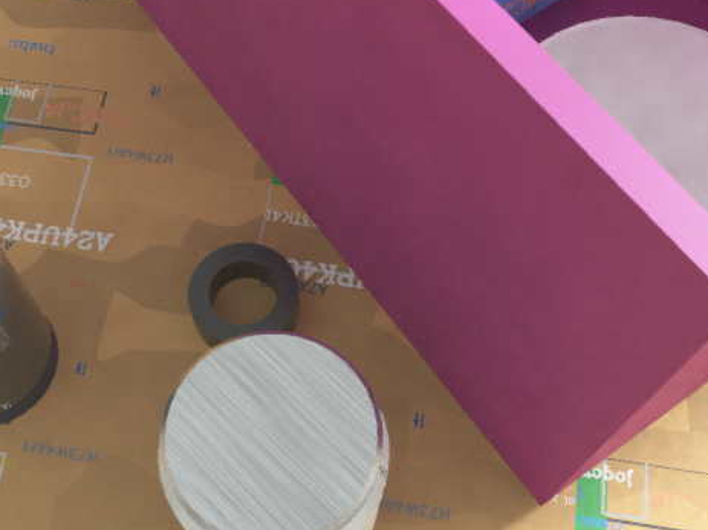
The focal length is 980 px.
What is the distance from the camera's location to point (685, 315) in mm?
251

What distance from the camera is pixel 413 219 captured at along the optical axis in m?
0.370

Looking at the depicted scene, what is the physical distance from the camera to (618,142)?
9.81 inches

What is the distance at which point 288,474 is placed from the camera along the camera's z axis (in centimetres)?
31.7

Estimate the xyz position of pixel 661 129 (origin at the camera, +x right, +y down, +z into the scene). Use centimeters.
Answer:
(15.3, -6.8, 50.5)

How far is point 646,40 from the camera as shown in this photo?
1.619 feet

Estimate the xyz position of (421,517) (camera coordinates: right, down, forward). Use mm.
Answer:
(29, 109, 425)

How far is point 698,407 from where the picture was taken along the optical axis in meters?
0.451

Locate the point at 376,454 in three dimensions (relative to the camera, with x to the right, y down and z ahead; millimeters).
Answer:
(7, 62, 322)

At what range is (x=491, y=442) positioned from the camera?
0.438 meters

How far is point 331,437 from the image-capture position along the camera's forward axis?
323 mm

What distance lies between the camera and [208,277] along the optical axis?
0.450 m
